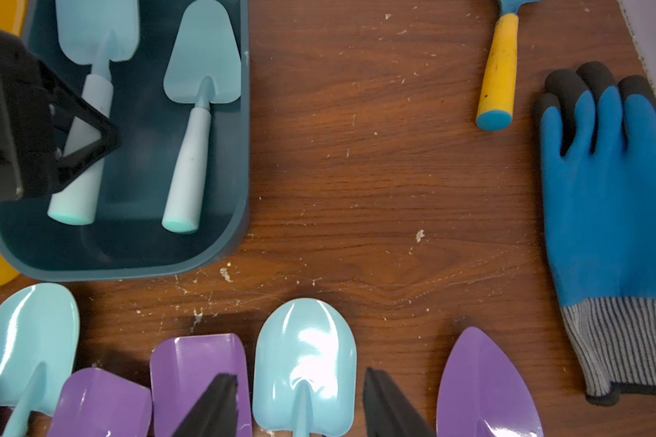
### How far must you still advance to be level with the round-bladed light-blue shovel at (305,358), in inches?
3.5 inches

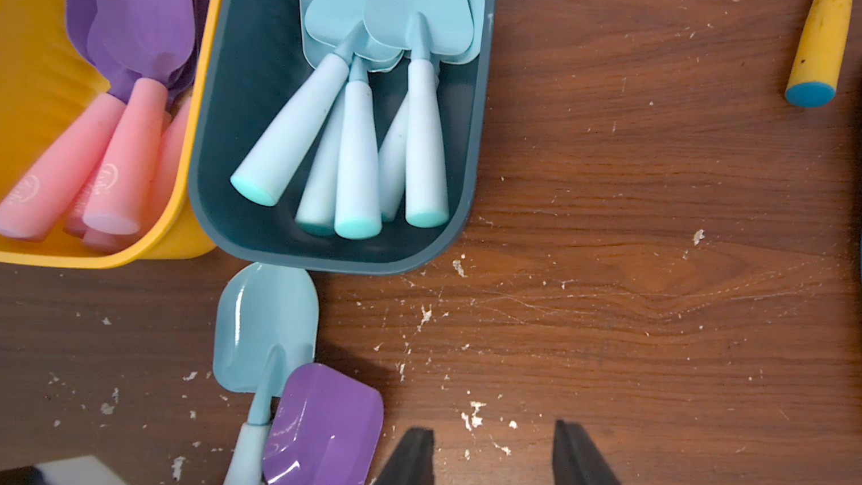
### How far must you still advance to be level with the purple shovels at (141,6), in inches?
10.0 inches

